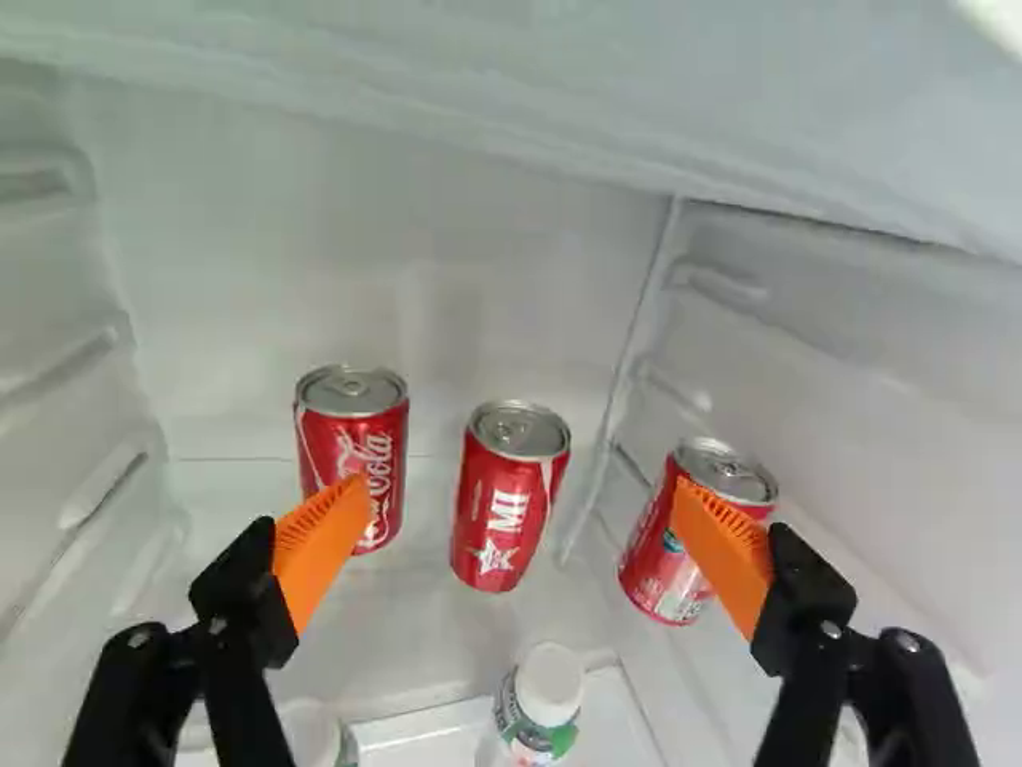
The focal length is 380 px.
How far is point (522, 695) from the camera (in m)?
0.218
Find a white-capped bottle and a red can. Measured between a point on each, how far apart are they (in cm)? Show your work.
White-capped bottle: pixel (550, 687), depth: about 22.0 cm
Red can: pixel (510, 500), depth: about 19.1 cm
Offset across the image: about 11.8 cm
Depth offset = 22.0 - 19.1 = 2.9 cm
Distance = sqrt(offset across the image^2 + depth offset^2) = sqrt(11.8^2 + 2.9^2) = 12.2 cm
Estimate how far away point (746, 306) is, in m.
0.251
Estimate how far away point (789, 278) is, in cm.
22.3
